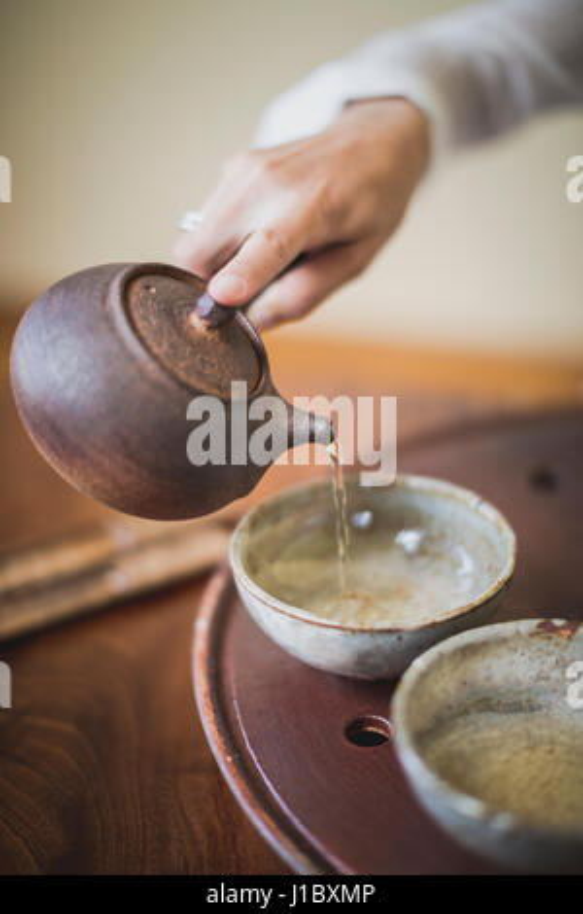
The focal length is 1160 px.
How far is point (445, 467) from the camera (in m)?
0.611
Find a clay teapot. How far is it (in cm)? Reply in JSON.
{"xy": [140, 387], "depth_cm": 40.8}
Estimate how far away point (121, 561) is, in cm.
60.6
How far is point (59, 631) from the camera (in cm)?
56.8
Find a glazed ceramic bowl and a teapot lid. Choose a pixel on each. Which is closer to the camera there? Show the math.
Glazed ceramic bowl: at (397, 522), depth ≈ 52.3 cm
Teapot lid: at (189, 331), depth ≈ 42.6 cm
Compare the depths: 42.6 < 52.3
Answer: teapot lid
